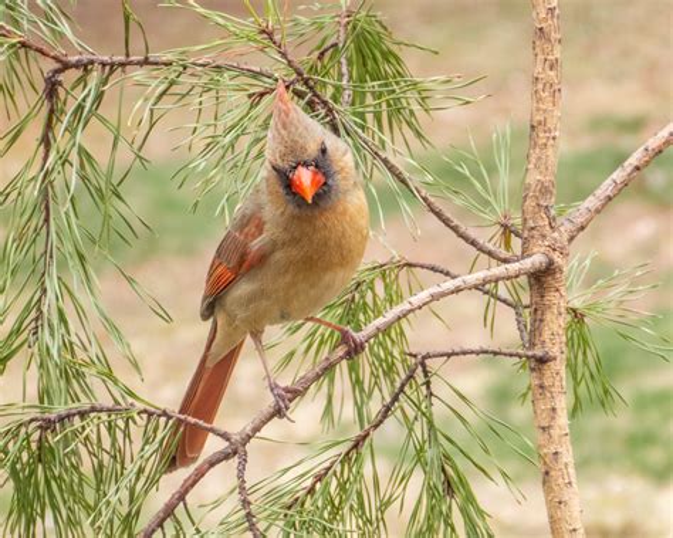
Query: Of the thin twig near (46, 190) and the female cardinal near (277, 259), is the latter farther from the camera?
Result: Yes
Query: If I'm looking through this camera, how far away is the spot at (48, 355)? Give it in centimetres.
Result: 89.2 cm
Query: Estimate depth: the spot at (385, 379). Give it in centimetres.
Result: 102.3 cm
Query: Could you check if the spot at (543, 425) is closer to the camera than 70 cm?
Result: No
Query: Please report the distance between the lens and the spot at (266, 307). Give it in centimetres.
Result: 112.1 cm
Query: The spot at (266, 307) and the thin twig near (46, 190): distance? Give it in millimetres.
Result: 242 mm
